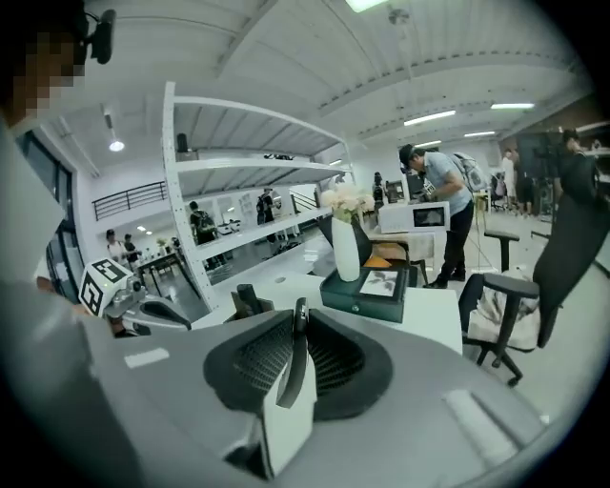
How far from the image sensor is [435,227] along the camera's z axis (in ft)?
3.174

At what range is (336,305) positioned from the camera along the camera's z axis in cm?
40.8

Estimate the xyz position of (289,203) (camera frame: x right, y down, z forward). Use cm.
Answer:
(-40.8, -109.2, 435.5)

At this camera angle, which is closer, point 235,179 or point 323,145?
point 235,179

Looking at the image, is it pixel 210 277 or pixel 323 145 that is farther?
pixel 210 277

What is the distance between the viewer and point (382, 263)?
106.3cm

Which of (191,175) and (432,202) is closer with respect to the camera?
(191,175)

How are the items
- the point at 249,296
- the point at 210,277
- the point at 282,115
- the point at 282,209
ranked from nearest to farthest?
the point at 249,296 → the point at 282,115 → the point at 210,277 → the point at 282,209

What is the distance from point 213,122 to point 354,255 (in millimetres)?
1229

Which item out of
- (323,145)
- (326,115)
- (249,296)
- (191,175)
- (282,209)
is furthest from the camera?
(282,209)

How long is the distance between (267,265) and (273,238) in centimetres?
328.2

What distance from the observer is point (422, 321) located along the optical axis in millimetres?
264

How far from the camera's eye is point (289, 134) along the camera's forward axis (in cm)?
129.2

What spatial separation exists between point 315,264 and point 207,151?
1.440 metres

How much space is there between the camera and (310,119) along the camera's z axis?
7.303 ft

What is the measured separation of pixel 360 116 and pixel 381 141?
202.3cm

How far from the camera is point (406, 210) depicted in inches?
43.79

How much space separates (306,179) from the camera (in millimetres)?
1779

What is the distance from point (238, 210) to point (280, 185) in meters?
4.058

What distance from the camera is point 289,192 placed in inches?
169.14

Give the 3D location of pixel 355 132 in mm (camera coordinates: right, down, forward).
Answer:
(1532, -3095, 3524)

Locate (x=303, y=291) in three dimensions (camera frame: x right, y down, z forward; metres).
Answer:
(0.004, 0.216, 0.576)

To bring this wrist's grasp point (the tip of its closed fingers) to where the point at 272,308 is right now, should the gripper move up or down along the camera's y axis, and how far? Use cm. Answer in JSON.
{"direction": "down", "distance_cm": 8.7}

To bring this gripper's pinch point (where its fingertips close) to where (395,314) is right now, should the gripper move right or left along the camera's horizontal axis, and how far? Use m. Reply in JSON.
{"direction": "right", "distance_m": 0.232}

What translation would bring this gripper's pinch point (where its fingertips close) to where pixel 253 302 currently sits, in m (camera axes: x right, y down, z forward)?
(-0.097, 0.081, 0.173)

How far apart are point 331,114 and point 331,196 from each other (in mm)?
3026

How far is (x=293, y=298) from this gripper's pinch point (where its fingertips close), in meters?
0.472
